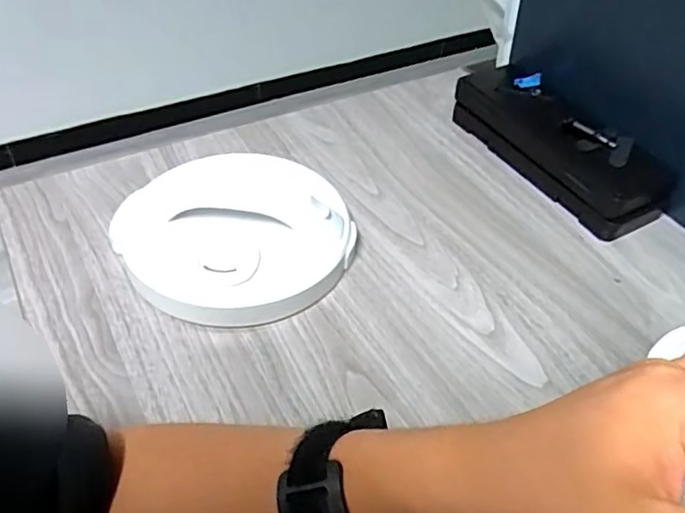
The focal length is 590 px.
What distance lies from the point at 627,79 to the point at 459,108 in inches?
8.02

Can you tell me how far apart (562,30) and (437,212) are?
27.9 cm

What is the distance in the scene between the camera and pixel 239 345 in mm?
469

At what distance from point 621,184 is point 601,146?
4.6cm

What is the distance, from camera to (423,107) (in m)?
0.719

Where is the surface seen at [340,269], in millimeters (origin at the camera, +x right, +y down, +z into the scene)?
(-1, 11, 510)

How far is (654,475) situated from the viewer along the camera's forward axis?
0.174 m

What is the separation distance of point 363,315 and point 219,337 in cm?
12.0

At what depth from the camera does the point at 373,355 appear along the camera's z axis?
46.9cm

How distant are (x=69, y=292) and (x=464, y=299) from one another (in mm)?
336

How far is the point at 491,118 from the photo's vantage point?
0.665 meters

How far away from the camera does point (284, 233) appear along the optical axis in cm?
50.2

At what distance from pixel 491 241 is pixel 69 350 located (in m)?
0.379

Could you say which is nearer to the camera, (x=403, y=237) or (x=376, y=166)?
(x=403, y=237)

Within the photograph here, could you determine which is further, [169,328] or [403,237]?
[403,237]

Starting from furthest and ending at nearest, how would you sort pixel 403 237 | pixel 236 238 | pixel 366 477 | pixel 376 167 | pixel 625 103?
pixel 625 103, pixel 376 167, pixel 403 237, pixel 236 238, pixel 366 477

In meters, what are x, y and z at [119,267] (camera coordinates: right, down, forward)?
(-0.194, 0.010, 0.513)

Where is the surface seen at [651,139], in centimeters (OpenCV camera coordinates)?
(37.8, -14.3, 72.0)

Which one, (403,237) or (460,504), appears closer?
(460,504)

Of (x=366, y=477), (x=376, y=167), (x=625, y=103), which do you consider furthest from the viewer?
(x=625, y=103)

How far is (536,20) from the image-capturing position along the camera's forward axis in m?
0.666

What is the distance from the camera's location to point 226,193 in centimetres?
52.0

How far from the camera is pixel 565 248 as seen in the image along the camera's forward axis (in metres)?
0.561
